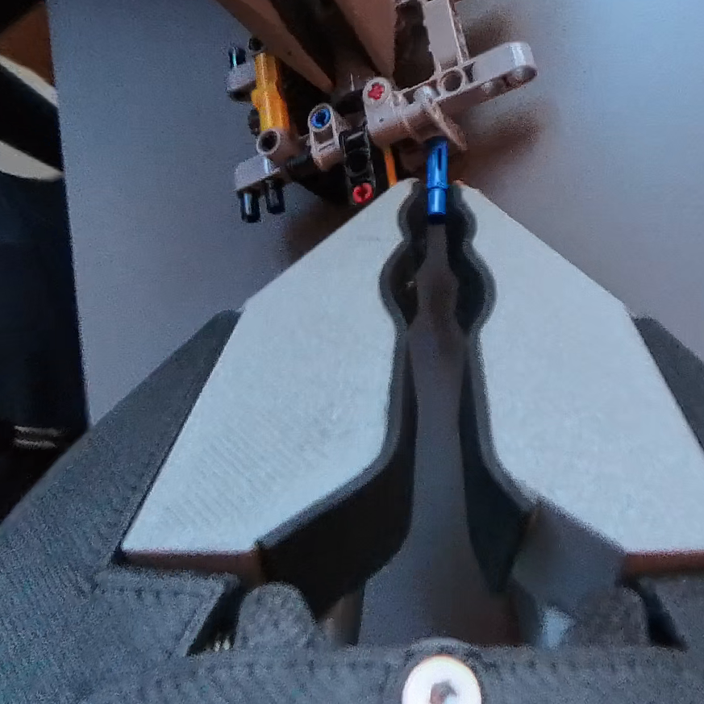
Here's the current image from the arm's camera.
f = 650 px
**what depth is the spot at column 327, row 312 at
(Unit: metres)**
0.097 metres.

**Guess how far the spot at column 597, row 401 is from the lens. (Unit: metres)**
0.080 metres.

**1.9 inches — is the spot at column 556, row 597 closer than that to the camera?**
Nope.

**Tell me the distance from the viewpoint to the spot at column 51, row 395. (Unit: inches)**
11.8 inches.

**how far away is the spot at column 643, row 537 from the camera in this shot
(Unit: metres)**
0.066 metres.

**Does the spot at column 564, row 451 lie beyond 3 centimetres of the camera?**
Yep.

